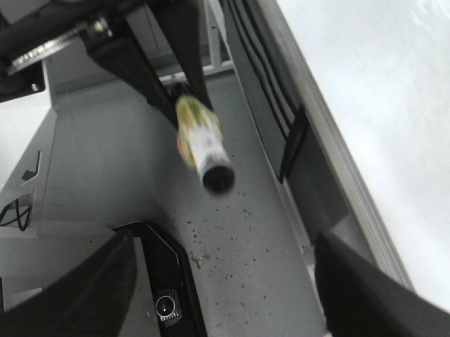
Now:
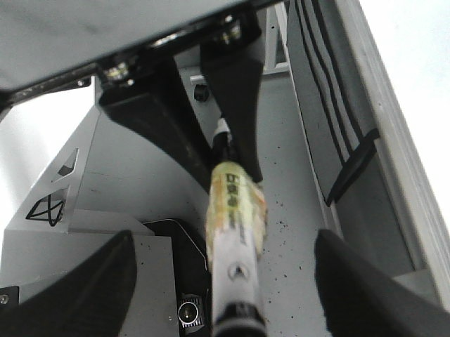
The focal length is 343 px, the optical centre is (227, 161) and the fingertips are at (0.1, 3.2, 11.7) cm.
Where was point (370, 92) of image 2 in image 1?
[289, 65]
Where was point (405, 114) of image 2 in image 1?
[316, 80]
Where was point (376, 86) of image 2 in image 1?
[293, 60]
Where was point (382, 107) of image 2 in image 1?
[299, 76]
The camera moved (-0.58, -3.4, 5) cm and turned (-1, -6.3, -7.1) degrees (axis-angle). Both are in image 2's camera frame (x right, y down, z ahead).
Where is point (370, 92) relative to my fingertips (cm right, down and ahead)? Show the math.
In image 1: (289, 65)
Lens distortion: small
Without the rotation = (289, 65) rotated by (1, 6.3, 7.1) degrees = (342, 67)
Shift in x = 342 − 370 = -28 px
Pixels from centre = 342 − 227 = 115 px
Depth = (focal length × move right − pixels from centre × move ahead) / shift = (343 × (-0.58) − 115 × 5) / (-28) = (-198.94 − 575) / (-28) = -773.94 / (-28) = 27.6 cm
Right of the camera ≈ 11.3 cm
Down from the camera ≈ -5.5 cm
From the fingertips = (right, down, depth) − fingertips = (11.3, -5.5, 27.6) − (0.1, 3.2, 11.7) = (11.2, -8.7, 15.9) cm
Would closing now pinch that exact spot? no
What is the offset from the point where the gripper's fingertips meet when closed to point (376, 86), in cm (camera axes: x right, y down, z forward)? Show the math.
In image 1: (293, 60)
Lens distortion: small
Without the rotation = (293, 60) rotated by (1, 6.3, 7.1) degrees = (346, 62)
Shift in x = 346 − 376 = -30 px
Pixels from centre = 346 − 227 = 119 px
Depth = (focal length × move right − pixels from centre × move ahead) / shift = (343 × (-0.58) − 119 × 5) / (-30) = (-198.94 − 595) / (-30) = -793.94 / (-30) = 26.5 cm
Right of the camera = (x − centre x) × depth / focal length = (376 − 227) × 26.5 / 343 = 11.5 cm
Down from the camera = (y − centre y) × depth / focal length = (86 − 161) × 26.5 / 343 = -5.8 cm
From the fingertips = (right, down, depth) − fingertips = (11.5, -5.8, 26.5) − (0.1, 3.2, 11.7) = (11.4, -9.0, 14.8) cm
Would closing now pinch that exact spot? no
